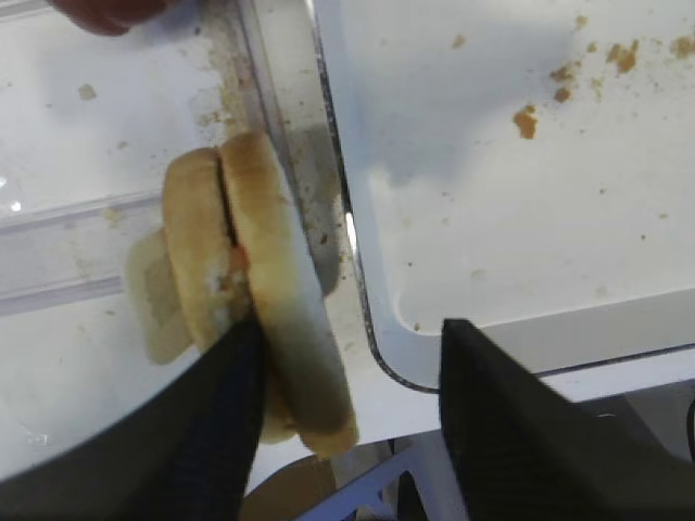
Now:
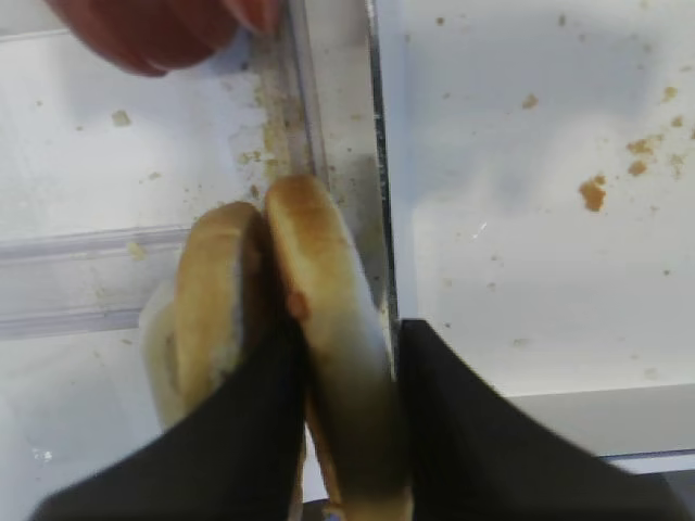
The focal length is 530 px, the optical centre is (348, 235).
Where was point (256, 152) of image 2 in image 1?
[215, 113]
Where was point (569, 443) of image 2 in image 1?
on the gripper
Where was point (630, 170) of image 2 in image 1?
[556, 97]
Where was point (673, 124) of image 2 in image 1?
[589, 50]
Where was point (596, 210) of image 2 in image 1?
[530, 137]
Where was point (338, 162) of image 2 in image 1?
[292, 115]
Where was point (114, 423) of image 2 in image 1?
[106, 396]
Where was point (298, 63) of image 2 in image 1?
[244, 24]
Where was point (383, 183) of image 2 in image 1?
[336, 132]
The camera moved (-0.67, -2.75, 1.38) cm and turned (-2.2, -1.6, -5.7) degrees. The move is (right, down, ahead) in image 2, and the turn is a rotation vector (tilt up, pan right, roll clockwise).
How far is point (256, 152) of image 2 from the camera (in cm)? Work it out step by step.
In image 1: (215, 113)
Lens distortion: small
Corrected for the turn = (215, 113) rotated by (2.2, 1.6, 5.7) degrees = (243, 80)
Shift in y = 80 - 152 = -72 px
Pixels from centre = 80 - 235 = -155 px
Depth = (focal length * move down - pixels from centre * move ahead) / shift = (530 * (-2.75) - (-155) * 1.38) / (-72) = (-1457.5 - (-213.9)) / (-72) = -1243.6 / (-72) = 17.3 cm
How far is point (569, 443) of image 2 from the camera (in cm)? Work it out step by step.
In image 1: it moves with the camera, so can't triangulate
Depth by eye ≈ 7.0 cm
